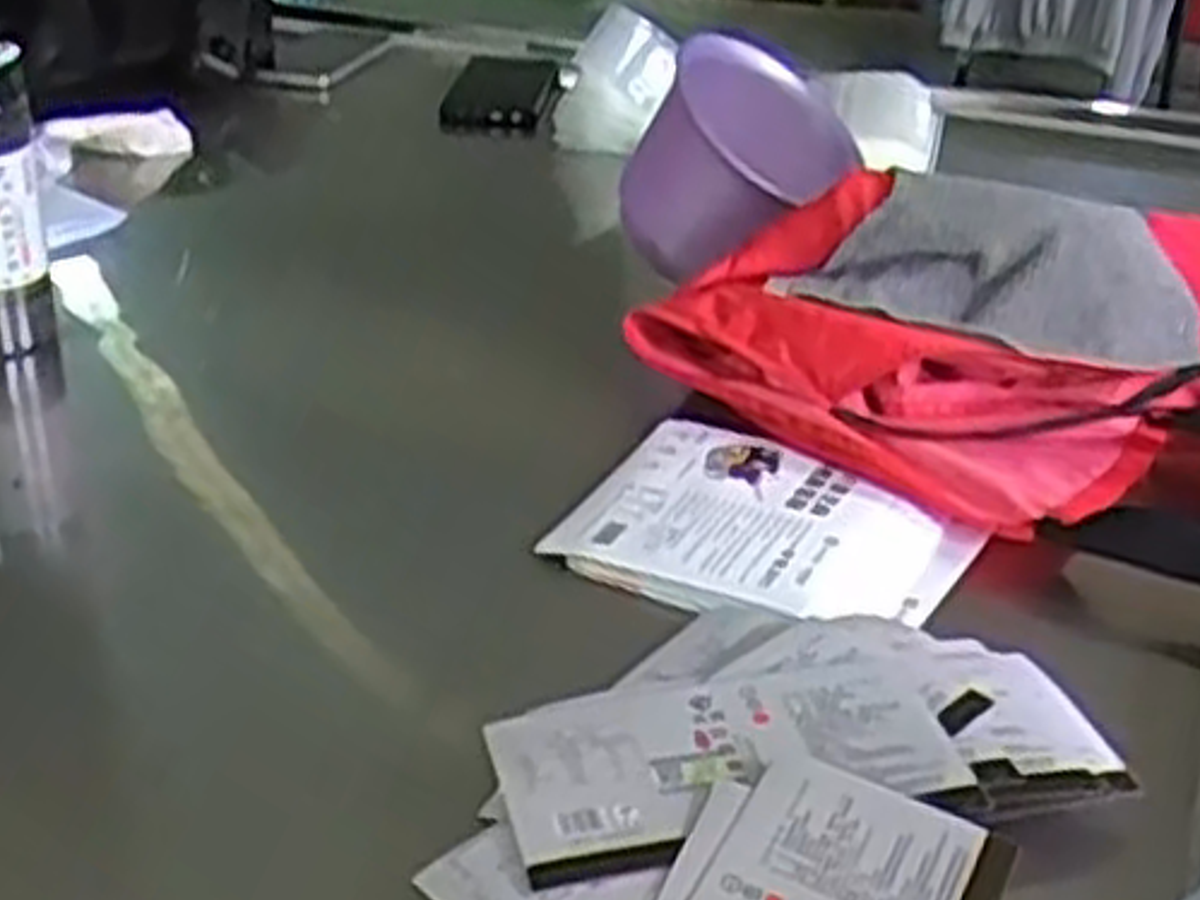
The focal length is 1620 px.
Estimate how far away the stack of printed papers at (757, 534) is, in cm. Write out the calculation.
Opposite edges: (598, 483), (946, 597)
Physical size ≈ 16.1 cm
Size in the image = √((946 − 598)² + (597 − 483)²) = 366 px
Distance from the camera = focal length × physical size ÷ size in the image = 1620 × 16.1 ÷ 366 = 71.3 cm
